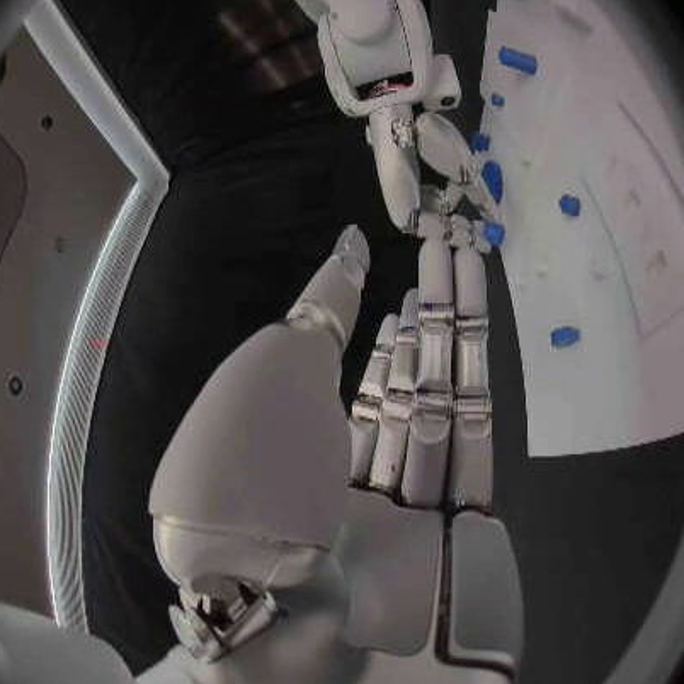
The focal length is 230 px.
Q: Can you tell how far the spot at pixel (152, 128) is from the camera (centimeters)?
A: 86.0 centimeters
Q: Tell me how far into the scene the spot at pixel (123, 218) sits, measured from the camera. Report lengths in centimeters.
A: 84.9 centimeters
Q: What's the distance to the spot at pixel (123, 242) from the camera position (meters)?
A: 0.858 meters
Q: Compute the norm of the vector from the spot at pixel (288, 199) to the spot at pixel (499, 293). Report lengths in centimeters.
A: 86.7 centimeters
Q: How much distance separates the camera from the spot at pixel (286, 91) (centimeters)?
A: 98.4 centimeters
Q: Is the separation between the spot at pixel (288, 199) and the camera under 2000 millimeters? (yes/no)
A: yes
